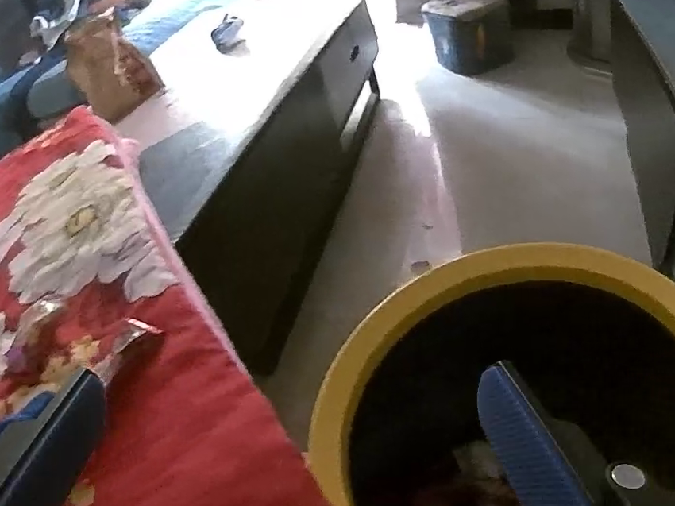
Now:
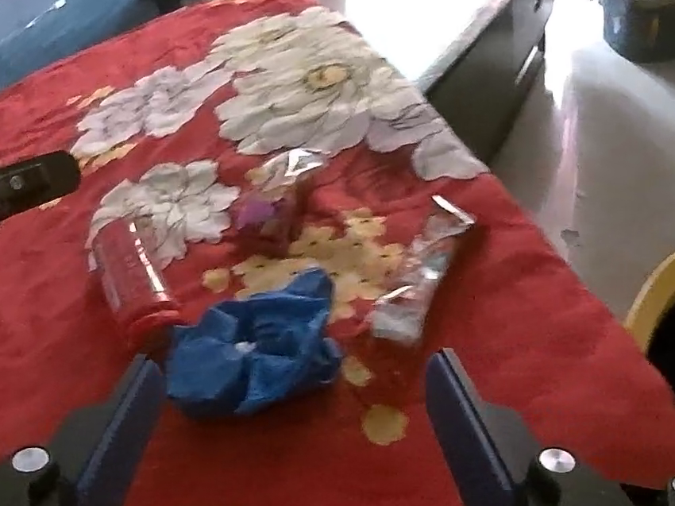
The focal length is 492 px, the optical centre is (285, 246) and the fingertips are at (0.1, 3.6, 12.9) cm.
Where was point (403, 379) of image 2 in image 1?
[94, 462]
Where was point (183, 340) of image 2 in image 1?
out of view
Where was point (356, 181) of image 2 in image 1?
[88, 313]
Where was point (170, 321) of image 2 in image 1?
out of view
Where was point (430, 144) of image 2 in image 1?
[137, 270]
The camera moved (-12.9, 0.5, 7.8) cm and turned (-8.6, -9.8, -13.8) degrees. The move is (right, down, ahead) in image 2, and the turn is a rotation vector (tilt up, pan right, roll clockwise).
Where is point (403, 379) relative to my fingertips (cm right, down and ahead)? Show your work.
In image 1: (94, 462)
Lens distortion: too large to triangulate
Depth by eye ≈ 18.4 cm
Right of the camera ≈ 4.6 cm
Down from the camera ≈ 5.2 cm
Offset = (right, down, depth) − fingertips = (4.6, 5.2, 18.4) − (0.1, 3.6, 12.9) = (4.5, 1.6, 5.5) cm
Between the fingers? no
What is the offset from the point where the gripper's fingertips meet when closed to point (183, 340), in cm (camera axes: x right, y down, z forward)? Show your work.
In image 1: out of view, so can't triangulate
Depth by eye ≈ 20.3 cm
Right of the camera ≈ -4.4 cm
Down from the camera ≈ 4.0 cm
Offset = (right, down, depth) − fingertips = (-4.4, 4.0, 20.3) − (0.1, 3.6, 12.9) = (-4.5, 0.4, 7.4) cm
Between the fingers? no
